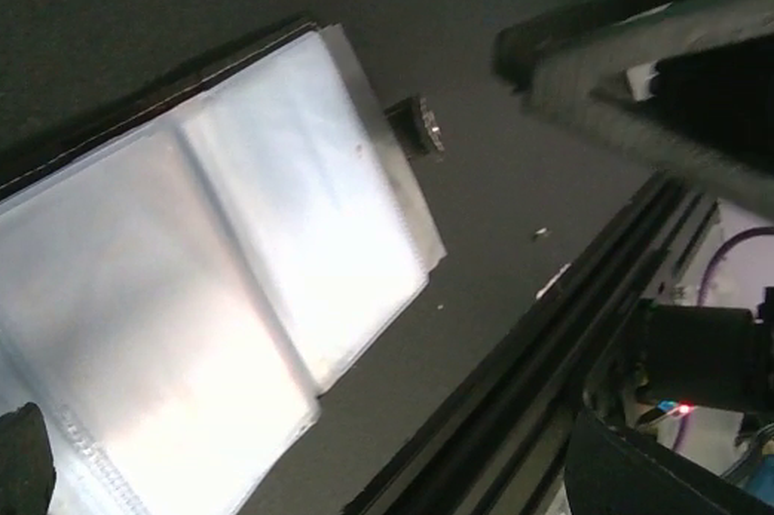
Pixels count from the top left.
On which side, left or right, of the fingers is the sleeves at (186,374)? -> Easy: left.
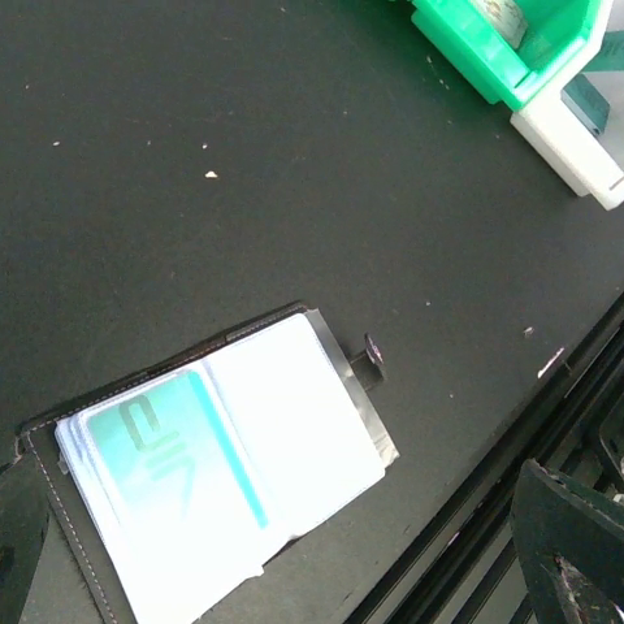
On which side, left or right, of the fingers is the teal credit card at (165,449)? -> Easy: left.
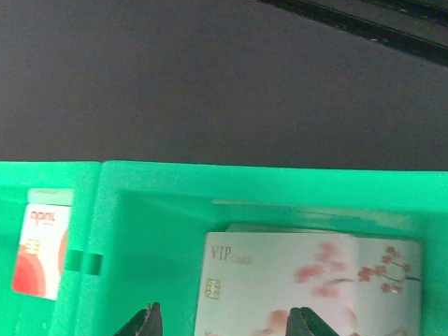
On which side, left or right, of the fingers is the white flowered VIP card at (311,294)? -> Easy: right.
